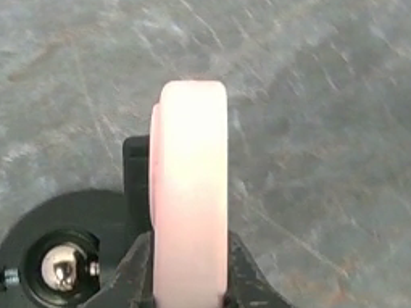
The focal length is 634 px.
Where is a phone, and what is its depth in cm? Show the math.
Position in the image: (194, 183)
Opposite edges: (154, 295), (224, 295)
Apparent size = 224 - 154 = 70 px
Actual size ≈ 1.1 cm
Distance = focal length · actual size / apparent size = 634 · 1.1 / 70 = 10.0 cm
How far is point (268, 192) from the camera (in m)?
0.372
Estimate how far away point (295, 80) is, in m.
0.387
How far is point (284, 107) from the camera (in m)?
0.383
